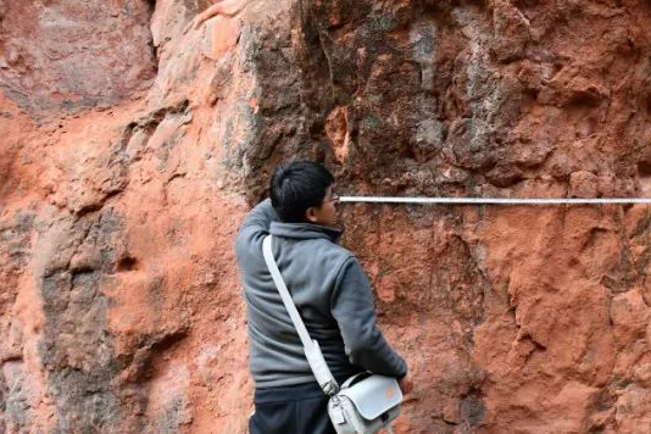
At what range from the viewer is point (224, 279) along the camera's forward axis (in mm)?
4219

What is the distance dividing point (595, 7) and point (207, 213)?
2.00 metres

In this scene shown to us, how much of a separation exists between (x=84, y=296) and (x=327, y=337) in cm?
173

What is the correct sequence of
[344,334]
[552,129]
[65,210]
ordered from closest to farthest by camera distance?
[344,334] → [552,129] → [65,210]

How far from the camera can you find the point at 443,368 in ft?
12.7

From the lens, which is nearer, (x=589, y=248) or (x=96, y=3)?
(x=589, y=248)

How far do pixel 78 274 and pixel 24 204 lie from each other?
518mm

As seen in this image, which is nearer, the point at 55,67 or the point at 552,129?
the point at 552,129

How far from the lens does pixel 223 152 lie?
4.30 meters

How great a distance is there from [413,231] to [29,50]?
8.28 feet

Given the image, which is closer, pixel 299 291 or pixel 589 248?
pixel 299 291

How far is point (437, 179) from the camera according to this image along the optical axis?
3871 mm

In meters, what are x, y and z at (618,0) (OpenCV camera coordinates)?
(1.23, -0.91, 3.61)

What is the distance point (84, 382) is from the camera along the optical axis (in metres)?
4.32

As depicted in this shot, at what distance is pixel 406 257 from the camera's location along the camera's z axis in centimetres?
392

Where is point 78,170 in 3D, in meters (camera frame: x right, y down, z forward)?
(-1.20, -0.23, 4.58)

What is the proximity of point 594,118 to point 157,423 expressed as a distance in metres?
2.47

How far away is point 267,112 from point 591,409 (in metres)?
2.02

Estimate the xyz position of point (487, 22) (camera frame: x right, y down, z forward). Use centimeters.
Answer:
(68, -82, 370)

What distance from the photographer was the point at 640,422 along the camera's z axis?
3.81m

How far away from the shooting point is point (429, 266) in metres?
3.92

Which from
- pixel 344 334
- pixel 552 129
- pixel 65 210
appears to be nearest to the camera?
pixel 344 334

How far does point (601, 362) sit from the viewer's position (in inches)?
151
